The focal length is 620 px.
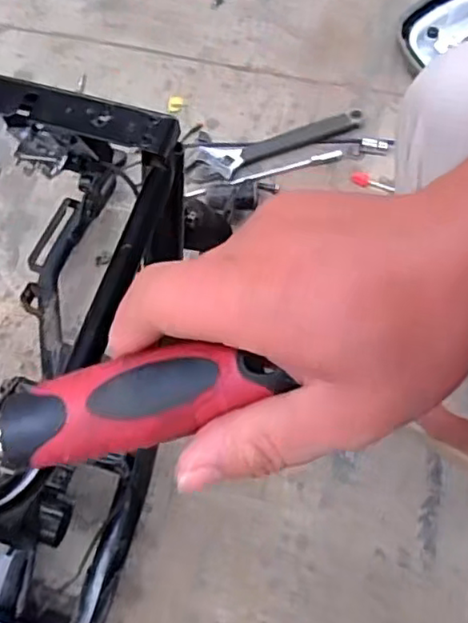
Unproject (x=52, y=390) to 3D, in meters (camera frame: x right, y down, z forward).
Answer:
(-0.064, 0.024, 0.235)

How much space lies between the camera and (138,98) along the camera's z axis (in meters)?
0.968

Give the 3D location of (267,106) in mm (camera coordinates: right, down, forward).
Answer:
(53, -330, 935)

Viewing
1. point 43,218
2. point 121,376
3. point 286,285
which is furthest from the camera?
point 43,218

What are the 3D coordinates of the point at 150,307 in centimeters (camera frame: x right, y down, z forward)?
(-2.8, -0.4, 21.3)

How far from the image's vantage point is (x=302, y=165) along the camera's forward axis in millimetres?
893

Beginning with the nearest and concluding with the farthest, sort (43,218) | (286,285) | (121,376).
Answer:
(286,285) → (121,376) → (43,218)

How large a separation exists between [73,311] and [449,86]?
1.936 ft

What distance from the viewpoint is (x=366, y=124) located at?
2.980ft

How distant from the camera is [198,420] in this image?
230 millimetres

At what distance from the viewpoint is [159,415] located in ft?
0.745

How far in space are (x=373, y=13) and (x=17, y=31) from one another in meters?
0.621

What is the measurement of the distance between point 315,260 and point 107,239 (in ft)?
2.266

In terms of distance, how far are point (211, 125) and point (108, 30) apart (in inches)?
10.70

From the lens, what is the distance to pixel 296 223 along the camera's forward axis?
8.45 inches

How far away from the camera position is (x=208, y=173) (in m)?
0.876

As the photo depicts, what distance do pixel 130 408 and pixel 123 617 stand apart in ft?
1.840

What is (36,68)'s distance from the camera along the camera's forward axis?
0.963 metres

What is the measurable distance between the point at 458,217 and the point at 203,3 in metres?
0.962

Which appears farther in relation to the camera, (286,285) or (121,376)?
(121,376)

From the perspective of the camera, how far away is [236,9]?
99.9 cm

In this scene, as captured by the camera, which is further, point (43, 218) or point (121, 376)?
point (43, 218)
